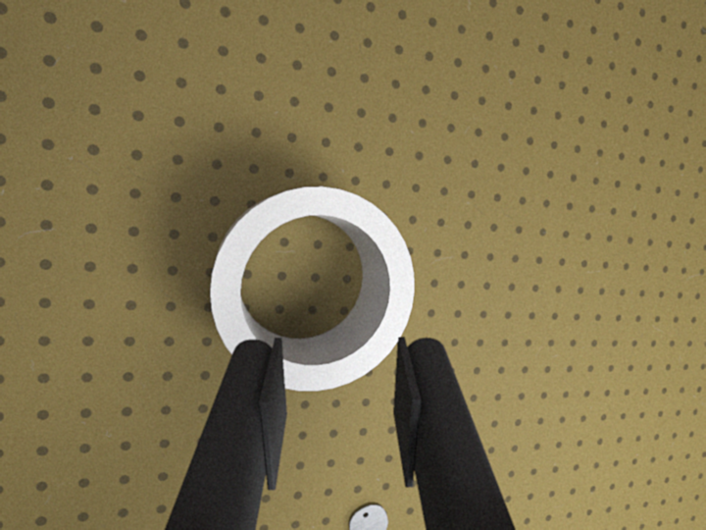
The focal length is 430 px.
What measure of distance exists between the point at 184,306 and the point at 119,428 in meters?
0.077

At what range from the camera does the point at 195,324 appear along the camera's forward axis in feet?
0.799

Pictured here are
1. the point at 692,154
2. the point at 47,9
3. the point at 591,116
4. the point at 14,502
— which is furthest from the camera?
the point at 692,154

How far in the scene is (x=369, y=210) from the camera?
0.704 feet

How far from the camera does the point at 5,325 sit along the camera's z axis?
218mm

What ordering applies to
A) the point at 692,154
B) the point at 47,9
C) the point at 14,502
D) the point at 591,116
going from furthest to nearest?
the point at 692,154 > the point at 591,116 > the point at 14,502 > the point at 47,9

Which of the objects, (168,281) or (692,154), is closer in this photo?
(168,281)

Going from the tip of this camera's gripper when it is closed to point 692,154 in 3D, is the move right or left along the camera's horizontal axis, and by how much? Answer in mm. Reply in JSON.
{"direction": "right", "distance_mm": 268}

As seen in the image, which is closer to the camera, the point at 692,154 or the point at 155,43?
the point at 155,43

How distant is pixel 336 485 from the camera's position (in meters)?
0.281

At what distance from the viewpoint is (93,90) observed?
21.6cm

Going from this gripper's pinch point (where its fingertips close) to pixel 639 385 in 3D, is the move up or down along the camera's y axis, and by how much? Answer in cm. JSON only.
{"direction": "down", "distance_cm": 7.3}

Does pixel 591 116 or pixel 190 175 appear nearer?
pixel 190 175

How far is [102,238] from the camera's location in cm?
22.5

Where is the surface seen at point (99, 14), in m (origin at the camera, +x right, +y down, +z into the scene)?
(-0.126, -0.125, 0.213)

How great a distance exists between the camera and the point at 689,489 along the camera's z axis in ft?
1.242

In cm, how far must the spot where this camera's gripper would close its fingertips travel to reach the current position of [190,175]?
18.0

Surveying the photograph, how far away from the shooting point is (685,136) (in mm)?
329

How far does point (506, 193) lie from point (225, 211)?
0.184 metres

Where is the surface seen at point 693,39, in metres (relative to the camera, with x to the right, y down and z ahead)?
(0.256, -0.169, 0.320)

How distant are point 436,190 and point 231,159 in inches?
5.03

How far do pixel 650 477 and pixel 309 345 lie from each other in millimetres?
329

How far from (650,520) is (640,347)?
0.521 ft

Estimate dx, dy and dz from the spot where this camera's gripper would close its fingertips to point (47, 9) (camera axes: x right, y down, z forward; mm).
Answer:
(-145, -148, 114)

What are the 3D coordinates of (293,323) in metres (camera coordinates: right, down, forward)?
(-0.036, 0.035, 0.260)

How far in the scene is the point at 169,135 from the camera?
0.750 feet

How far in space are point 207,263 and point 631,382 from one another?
33.7 cm
